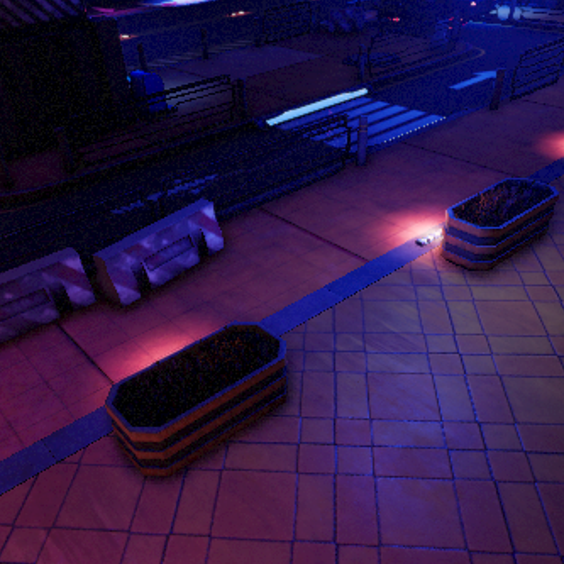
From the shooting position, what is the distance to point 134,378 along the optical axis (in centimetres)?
633

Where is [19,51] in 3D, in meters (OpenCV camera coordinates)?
(-6.69, -5.69, 14.60)

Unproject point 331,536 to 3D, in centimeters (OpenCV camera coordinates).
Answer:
(51, 267, 536)

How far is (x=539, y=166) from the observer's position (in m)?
13.2

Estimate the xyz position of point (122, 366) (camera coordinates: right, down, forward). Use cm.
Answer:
(-234, 127, 775)

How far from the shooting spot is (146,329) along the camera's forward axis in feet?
27.9

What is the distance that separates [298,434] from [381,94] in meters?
15.3

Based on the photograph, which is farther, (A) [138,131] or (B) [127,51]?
(B) [127,51]

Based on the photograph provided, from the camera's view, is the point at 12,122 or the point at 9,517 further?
the point at 12,122

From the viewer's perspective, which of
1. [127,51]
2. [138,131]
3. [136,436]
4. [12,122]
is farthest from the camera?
[127,51]

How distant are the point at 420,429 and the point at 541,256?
489 centimetres

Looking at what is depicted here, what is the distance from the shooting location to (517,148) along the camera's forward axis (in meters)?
14.2

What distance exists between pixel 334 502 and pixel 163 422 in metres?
2.10

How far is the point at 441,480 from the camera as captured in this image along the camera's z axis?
19.4 feet

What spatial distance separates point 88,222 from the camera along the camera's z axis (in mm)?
12169

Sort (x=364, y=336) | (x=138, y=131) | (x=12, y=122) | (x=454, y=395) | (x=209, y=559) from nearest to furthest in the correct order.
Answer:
(x=209, y=559), (x=454, y=395), (x=364, y=336), (x=12, y=122), (x=138, y=131)

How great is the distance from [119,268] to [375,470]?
525 cm

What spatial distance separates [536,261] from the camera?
976cm

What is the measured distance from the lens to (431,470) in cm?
605

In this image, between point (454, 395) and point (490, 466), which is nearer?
point (490, 466)

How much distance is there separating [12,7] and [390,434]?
47.1ft

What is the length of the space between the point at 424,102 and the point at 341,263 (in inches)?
407

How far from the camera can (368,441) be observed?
21.1ft
